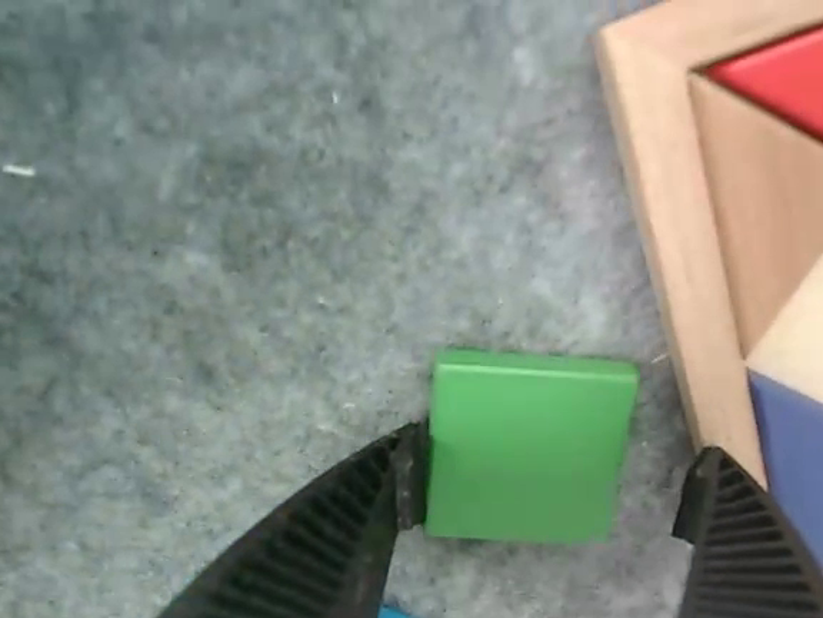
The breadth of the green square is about 4 cm.
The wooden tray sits 11 cm from the camera.
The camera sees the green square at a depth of 12 cm.
